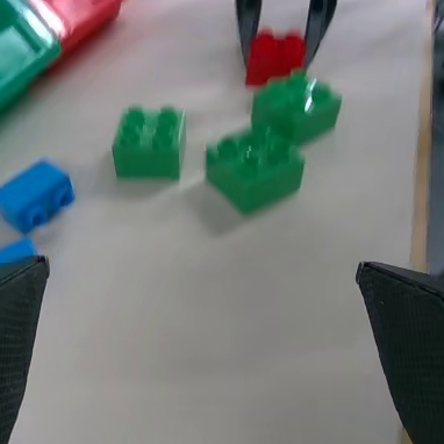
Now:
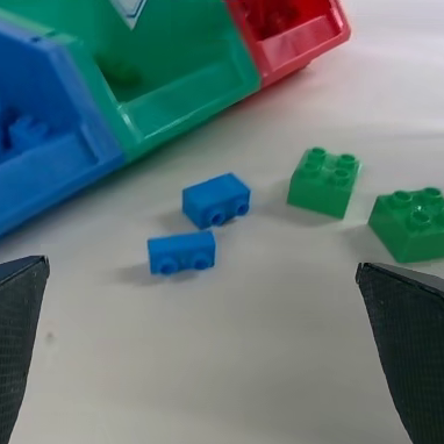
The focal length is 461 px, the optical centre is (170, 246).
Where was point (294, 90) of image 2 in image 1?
[106, 44]
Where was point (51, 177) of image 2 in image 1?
out of view
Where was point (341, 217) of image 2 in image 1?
[176, 179]
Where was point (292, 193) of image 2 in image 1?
[118, 165]
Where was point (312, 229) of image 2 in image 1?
[148, 201]
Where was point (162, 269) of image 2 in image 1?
out of view
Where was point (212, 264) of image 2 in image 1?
hidden
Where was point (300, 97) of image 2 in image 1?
[114, 51]
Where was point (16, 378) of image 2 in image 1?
on the gripper
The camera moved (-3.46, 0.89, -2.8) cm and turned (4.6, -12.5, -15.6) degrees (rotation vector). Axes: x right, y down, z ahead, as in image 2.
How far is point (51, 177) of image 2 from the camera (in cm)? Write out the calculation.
In image 1: out of view, so can't triangulate
Depth ≈ 22.3 cm
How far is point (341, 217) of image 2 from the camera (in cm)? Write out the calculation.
In image 1: (176, 179)
Lens distortion: small
Without the rotation = (176, 179) rotated by (-4.6, 12.5, 15.6) degrees = (290, 233)
Disparity in x = 290 - 341 = -51 px
Pixels from centre = 290 - 170 = 120 px
Depth = (focal length * move right - pixels from centre * move ahead) / disparity = (461 * (-3.46) - 120 * (-2.8)) / (-51) = (-1595.06 - (-336)) / (-51) = -1259.06 / (-51) = 24.7 cm
